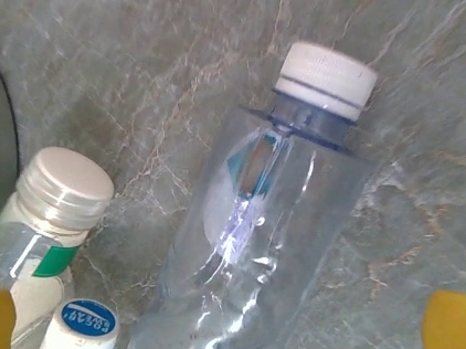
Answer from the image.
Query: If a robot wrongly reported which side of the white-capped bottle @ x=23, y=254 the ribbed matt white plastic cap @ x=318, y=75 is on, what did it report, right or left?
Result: left
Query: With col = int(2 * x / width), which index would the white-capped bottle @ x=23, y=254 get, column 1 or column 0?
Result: column 0
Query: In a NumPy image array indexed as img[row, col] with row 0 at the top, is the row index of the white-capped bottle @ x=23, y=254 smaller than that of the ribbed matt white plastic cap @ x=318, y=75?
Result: no
